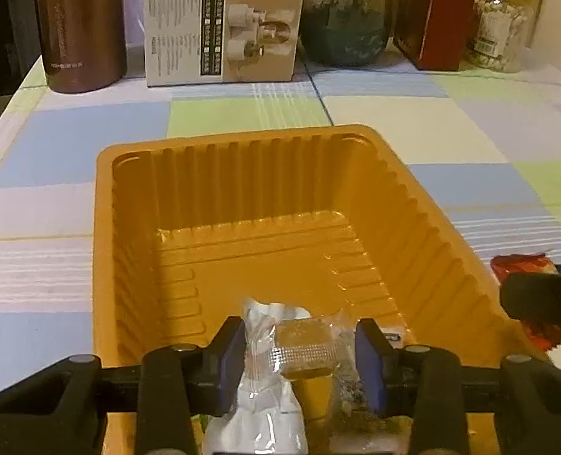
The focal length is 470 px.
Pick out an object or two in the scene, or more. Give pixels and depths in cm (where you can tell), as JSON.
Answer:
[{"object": "red carton", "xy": [437, 8], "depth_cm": 54.0}, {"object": "brown canister", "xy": [78, 11], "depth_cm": 46.1}, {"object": "clear-wrapped snack", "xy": [306, 348]}, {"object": "orange tray", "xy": [253, 195], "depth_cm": 35.6}, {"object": "white packet", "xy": [263, 422], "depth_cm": 20.8}, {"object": "white box", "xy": [222, 23], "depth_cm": 49.2}]

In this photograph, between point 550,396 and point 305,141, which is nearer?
point 550,396

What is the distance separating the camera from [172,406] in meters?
0.079

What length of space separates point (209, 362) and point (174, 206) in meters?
0.246

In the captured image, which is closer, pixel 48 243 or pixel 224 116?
pixel 48 243

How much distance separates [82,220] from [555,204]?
426 mm

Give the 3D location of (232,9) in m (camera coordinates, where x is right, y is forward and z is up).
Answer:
(-0.056, 0.482, 0.245)

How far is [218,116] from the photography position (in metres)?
0.485

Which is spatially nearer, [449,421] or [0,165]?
[449,421]

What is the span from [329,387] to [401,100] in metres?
0.391

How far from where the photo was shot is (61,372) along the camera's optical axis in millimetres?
89

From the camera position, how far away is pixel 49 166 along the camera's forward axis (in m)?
0.406

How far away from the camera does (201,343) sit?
278mm

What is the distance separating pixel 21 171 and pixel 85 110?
12.3 cm

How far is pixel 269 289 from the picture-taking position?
315 mm

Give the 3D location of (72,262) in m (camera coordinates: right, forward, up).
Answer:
(-0.153, 0.319, -0.026)

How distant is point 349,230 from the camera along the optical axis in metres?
0.364

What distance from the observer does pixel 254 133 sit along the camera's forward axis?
13.41 inches
